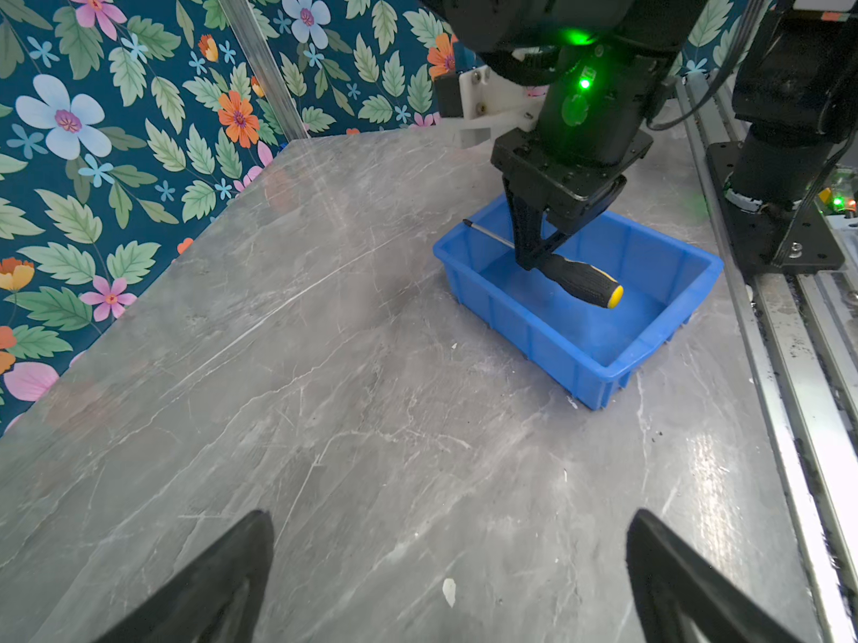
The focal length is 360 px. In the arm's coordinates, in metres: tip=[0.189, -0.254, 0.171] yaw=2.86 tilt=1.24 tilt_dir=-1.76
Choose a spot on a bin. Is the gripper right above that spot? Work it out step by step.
Bin: pixel (537, 339)
Going straight down, the gripper lands at: (520, 616)
Offset right in the image: about 0.038 m
Offset up in the image: about 0.155 m
Image right, in the arm's axes = (cos(yaw), sin(yaw)) = (cos(2.86), sin(2.86)) = (-0.961, 0.278)
Image up, in the arm's axes = (-sin(yaw), cos(yaw)) = (-0.278, -0.961)
Move = offset right * image right + offset up * image up = 0.038 * (-0.961, 0.278) + 0.155 * (-0.278, -0.961) = (-0.080, -0.138) m
Goal = tip + move = (0.189, -0.254) + (-0.080, -0.138) = (0.109, -0.392) m
Distance to move = sqrt((-0.080)^2 + (-0.138)^2) = 0.160 m
Lined up (within 0.02 m)? 0.160 >= 0.02, so no
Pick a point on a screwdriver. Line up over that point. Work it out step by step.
Screwdriver: pixel (584, 283)
Going straight down, the gripper lands at: (520, 616)
Offset right in the image: about 0.075 m
Offset up in the image: about 0.168 m
Image right, in the arm's axes = (cos(yaw), sin(yaw)) = (cos(2.86), sin(2.86)) = (-0.961, 0.278)
Image up, in the arm's axes = (-sin(yaw), cos(yaw)) = (-0.278, -0.961)
Move = offset right * image right + offset up * image up = 0.075 * (-0.961, 0.278) + 0.168 * (-0.278, -0.961) = (-0.119, -0.141) m
Goal = tip + move = (0.189, -0.254) + (-0.119, -0.141) = (0.070, -0.395) m
Distance to move = sqrt((-0.119)^2 + (-0.141)^2) = 0.185 m
Lined up before moving (within 0.02 m)? 0.185 >= 0.02, so no
